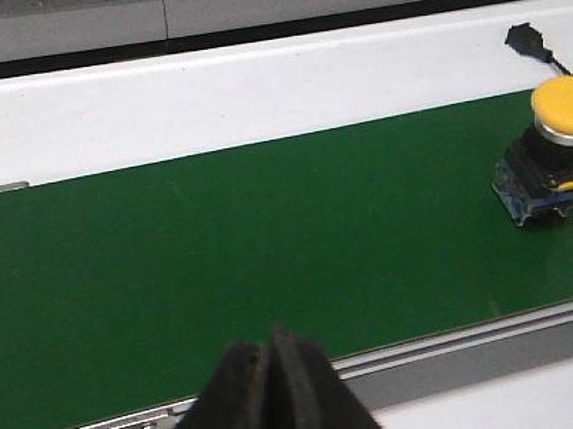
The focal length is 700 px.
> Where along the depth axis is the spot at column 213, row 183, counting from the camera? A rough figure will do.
15 in
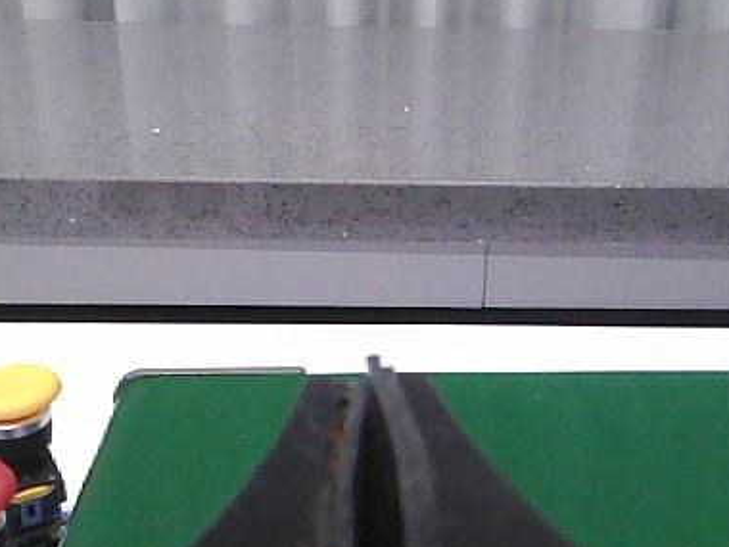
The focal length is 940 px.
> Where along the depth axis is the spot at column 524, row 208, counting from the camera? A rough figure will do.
22 in
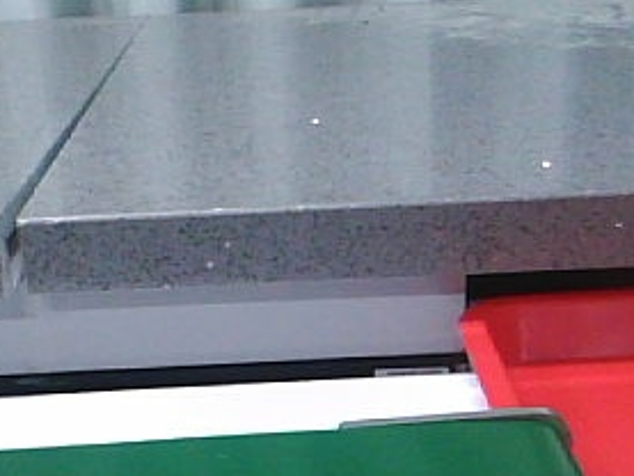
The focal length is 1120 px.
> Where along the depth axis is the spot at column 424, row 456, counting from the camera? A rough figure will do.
15 in
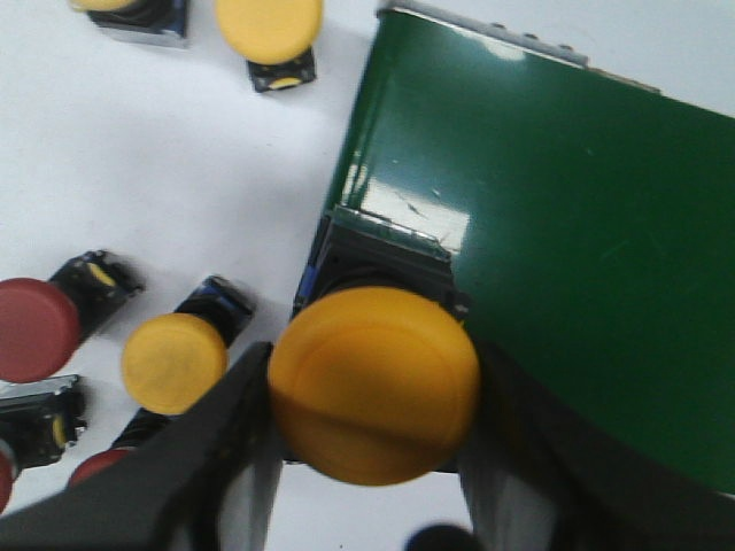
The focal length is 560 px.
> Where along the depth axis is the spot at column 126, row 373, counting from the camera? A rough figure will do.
8 in
